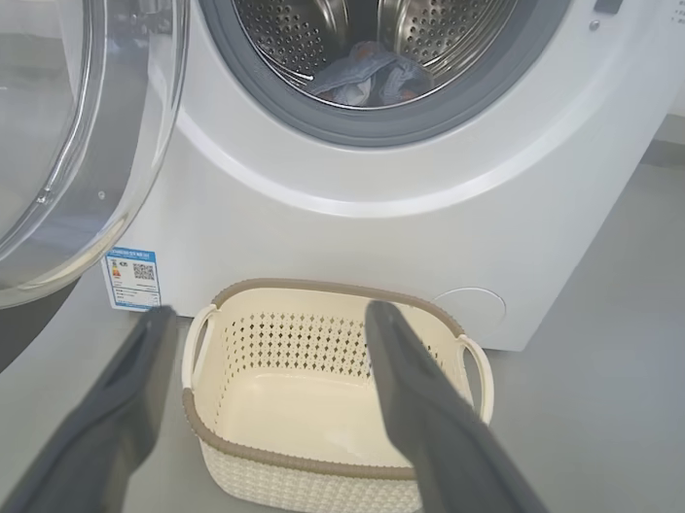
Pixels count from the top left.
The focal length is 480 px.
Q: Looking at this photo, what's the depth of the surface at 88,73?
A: 28.7 cm
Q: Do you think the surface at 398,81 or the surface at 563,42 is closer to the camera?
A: the surface at 563,42
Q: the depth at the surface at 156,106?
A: 28.3 cm
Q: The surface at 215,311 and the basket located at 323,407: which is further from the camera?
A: the basket located at 323,407
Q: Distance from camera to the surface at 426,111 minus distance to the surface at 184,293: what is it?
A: -12.0 cm
